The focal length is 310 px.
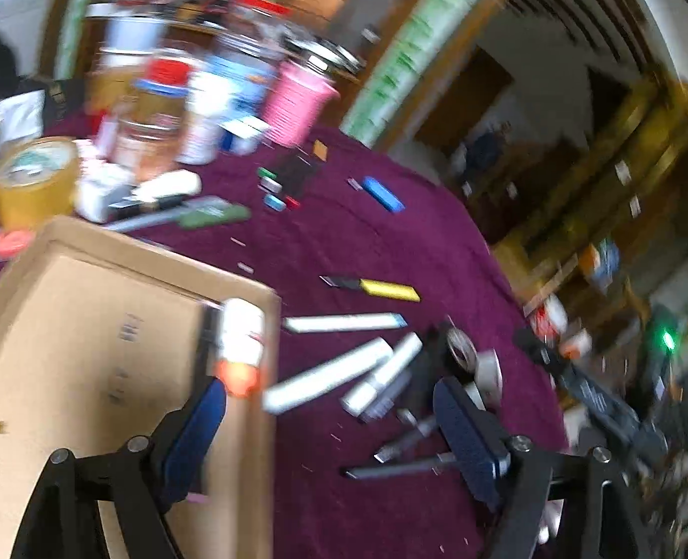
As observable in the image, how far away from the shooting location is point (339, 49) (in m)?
0.96

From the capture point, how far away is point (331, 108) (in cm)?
111.5

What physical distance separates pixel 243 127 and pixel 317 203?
162mm

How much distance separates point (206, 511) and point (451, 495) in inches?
8.46

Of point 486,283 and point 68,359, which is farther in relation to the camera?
point 486,283

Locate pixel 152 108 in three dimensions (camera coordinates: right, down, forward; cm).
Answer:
(-17.1, -16.0, 20.8)

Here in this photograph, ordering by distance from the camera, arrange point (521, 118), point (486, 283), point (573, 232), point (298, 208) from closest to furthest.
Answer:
point (298, 208), point (486, 283), point (573, 232), point (521, 118)

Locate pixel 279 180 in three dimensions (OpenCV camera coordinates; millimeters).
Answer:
(-84, -133, 389)

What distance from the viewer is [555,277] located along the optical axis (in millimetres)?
1917

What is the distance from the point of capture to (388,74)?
44.60 inches

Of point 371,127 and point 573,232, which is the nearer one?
point 371,127

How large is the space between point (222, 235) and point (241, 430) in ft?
0.63

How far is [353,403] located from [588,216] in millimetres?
2228

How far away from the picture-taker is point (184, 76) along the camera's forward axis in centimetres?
21.1

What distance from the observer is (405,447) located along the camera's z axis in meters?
0.23

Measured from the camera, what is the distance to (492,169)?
2961mm

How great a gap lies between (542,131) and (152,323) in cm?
558.6

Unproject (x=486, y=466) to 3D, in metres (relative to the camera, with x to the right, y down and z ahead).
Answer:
(0.041, 0.052, 0.068)

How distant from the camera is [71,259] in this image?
0.589 feet

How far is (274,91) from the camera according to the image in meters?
0.42

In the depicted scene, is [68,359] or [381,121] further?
[381,121]

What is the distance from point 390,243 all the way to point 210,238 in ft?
0.85

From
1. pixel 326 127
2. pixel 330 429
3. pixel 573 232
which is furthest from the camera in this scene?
pixel 573 232
